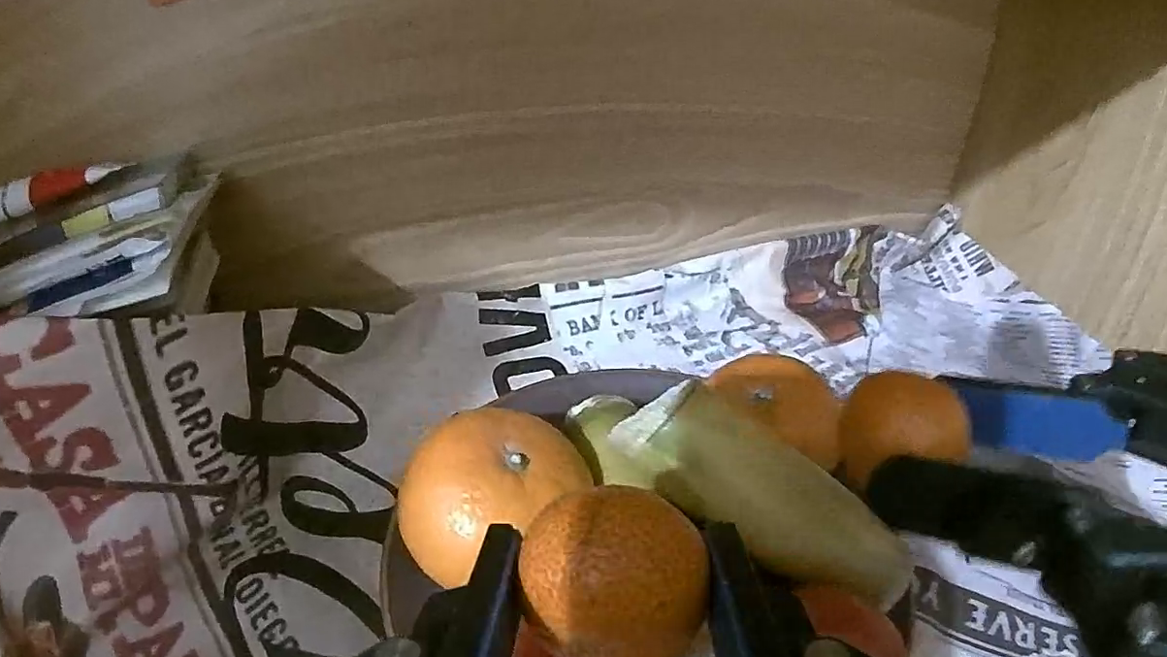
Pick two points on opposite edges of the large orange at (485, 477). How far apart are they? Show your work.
Physical size ≈ 6.1 cm
Opposite edges: (402, 540), (553, 427)
Apparent size = sqrt((553 - 402)^2 + (540 - 427)^2) = 189 px
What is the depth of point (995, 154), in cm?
36.3
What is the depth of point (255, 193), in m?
0.232
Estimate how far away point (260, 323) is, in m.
0.187
